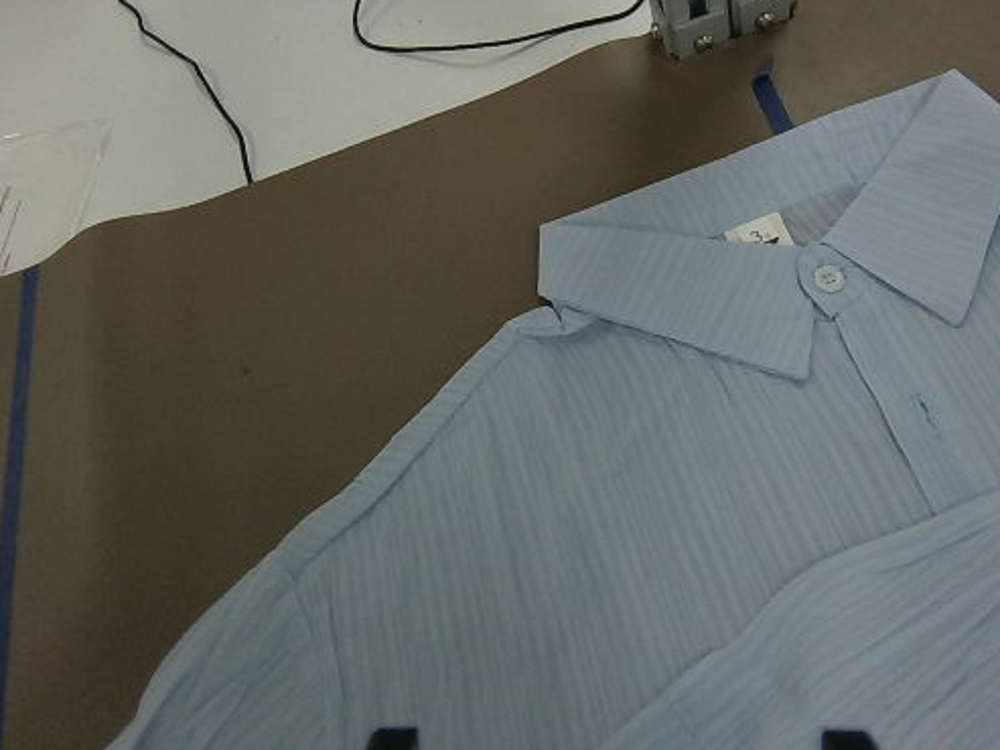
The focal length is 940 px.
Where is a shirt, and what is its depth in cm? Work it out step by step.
Pixel: (723, 414)
Opposite edges: (541, 247), (758, 611)
Size in the image = sqrt((758 - 541)**2 + (611 - 247)**2) = 424 px
True size ~ 18.1 cm
Distance from the camera = focal length * true size / size in the image = 940 * 18.1 / 424 = 40.1 cm
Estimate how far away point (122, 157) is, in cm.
71.3
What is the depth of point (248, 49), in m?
0.75
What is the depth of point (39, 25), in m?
0.84
